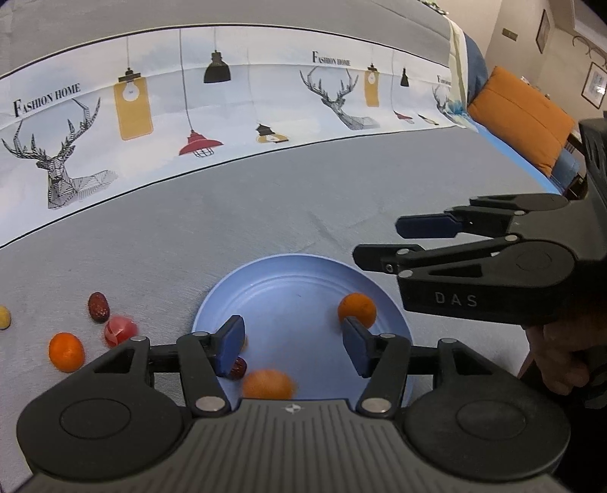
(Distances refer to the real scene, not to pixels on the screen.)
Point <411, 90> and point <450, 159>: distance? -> Around 34.7 centimeters
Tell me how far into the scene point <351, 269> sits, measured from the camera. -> Around 29.4 centimeters
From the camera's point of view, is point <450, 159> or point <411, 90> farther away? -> Point <411, 90>
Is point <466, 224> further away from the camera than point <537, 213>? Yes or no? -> Yes
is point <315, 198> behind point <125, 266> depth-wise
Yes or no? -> Yes
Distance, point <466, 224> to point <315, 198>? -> Around 25.3 centimeters
